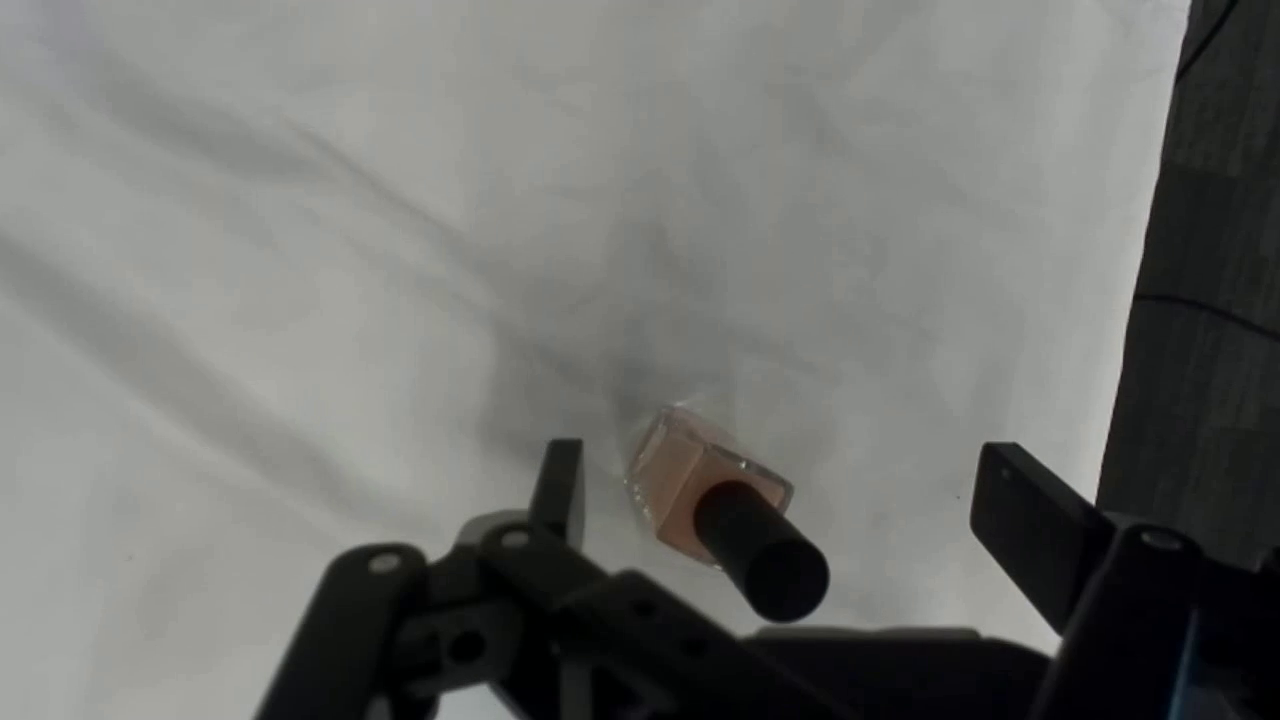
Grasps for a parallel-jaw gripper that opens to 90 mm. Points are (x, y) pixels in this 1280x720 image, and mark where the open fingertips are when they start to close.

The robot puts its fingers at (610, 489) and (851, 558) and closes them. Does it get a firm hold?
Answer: Yes

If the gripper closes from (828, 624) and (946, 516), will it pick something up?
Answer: No

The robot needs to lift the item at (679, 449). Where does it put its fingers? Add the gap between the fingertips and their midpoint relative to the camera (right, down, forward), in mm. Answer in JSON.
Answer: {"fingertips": [[668, 575], [798, 463]], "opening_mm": 41, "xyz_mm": [22, 38, 176]}

